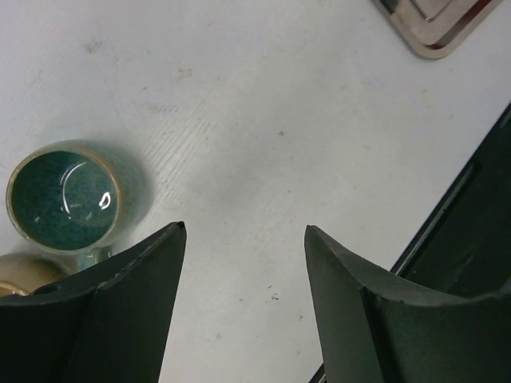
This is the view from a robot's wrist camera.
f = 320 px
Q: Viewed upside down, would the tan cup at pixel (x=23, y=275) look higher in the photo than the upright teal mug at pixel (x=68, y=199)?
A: Yes
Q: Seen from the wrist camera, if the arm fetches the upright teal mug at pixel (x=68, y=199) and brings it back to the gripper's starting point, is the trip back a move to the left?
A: No
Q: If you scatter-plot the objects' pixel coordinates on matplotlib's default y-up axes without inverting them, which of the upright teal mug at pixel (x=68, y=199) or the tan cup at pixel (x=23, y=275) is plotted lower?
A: The upright teal mug
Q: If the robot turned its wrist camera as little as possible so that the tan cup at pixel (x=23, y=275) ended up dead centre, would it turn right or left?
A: Left
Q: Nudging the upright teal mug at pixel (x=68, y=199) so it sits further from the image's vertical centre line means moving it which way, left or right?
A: Left
